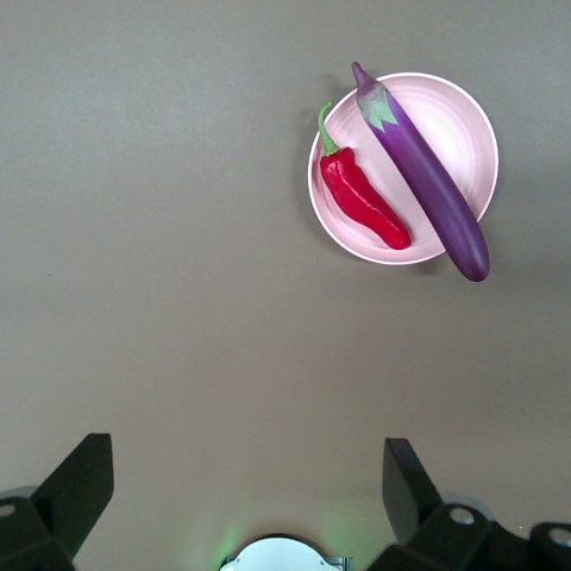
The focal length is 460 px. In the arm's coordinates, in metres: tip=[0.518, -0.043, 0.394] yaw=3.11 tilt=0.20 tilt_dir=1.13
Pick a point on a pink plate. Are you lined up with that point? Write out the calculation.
Pink plate: at (462, 130)
Spot straight below the gripper: (294, 252)
Offset right in the image ≈ 0.179 m
Offset up in the image ≈ 0.134 m
Image right, in the arm's axes = (cos(yaw), sin(yaw)) = (cos(3.11), sin(3.11)) = (-1.000, 0.032)
Image up, in the arm's axes = (-sin(yaw), cos(yaw)) = (-0.032, -1.000)
Move = offset right × image right + offset up × image up = 0.179 × (-1.000, 0.032) + 0.134 × (-0.032, -1.000) = (-0.183, -0.128) m
Target = tip + move = (0.518, -0.043) + (-0.183, -0.128) = (0.335, -0.171) m
Distance to move = √((-0.183)² + (-0.128)²) = 0.223 m
Lined up (within 0.02 m)? 0.223 ≥ 0.02, so no
